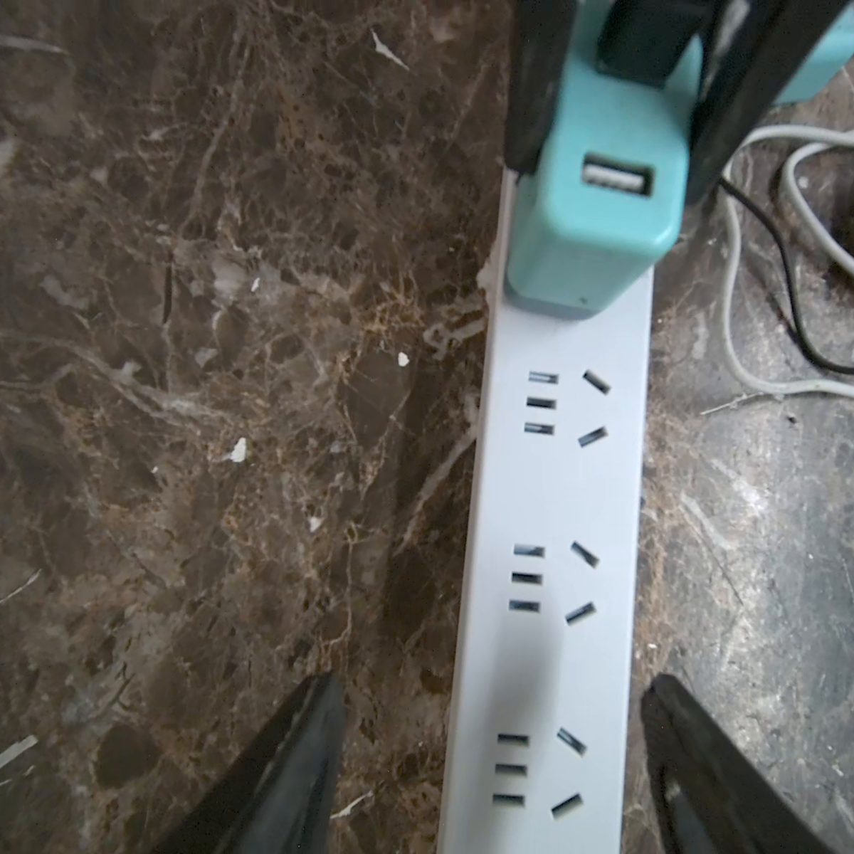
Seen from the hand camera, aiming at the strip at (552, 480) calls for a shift up.
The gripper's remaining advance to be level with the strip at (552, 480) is 1.6in.
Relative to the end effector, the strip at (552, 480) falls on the right.
